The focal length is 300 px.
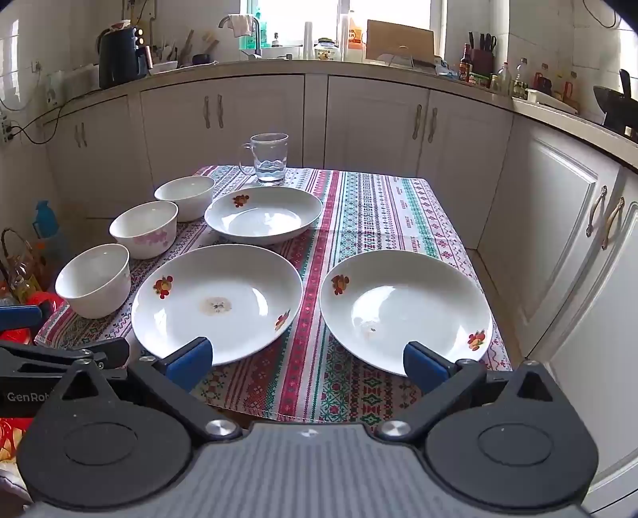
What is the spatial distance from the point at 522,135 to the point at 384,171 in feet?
1.942

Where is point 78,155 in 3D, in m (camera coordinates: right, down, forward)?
(-1.296, -0.663, 1.173)

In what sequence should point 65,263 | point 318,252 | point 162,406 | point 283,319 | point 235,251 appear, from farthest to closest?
point 65,263 > point 318,252 > point 235,251 > point 283,319 > point 162,406

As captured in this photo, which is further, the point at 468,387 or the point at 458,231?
the point at 458,231

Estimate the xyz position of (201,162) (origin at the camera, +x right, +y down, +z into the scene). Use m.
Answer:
(-0.485, -0.498, 1.182)

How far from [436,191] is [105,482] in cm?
129.0

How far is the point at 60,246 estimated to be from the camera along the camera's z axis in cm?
119.0

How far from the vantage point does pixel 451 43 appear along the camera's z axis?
104.8 centimetres

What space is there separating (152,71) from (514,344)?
1.937 m

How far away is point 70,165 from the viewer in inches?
47.50

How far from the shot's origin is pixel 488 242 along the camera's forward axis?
1147 millimetres

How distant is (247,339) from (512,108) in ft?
3.926

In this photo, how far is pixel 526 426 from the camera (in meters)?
0.047

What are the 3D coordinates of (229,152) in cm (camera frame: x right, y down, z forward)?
(-34.3, -51.8, 114.3)

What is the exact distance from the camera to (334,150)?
1098 millimetres

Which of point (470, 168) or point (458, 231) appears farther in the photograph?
point (458, 231)

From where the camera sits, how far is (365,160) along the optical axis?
3.625 feet

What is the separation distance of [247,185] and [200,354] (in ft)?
1.757

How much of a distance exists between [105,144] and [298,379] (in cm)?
155.5

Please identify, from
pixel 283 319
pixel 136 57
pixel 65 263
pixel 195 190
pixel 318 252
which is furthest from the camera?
pixel 65 263

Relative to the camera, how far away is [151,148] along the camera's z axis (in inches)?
45.09

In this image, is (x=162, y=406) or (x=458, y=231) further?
(x=458, y=231)

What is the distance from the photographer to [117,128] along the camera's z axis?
108.1 cm
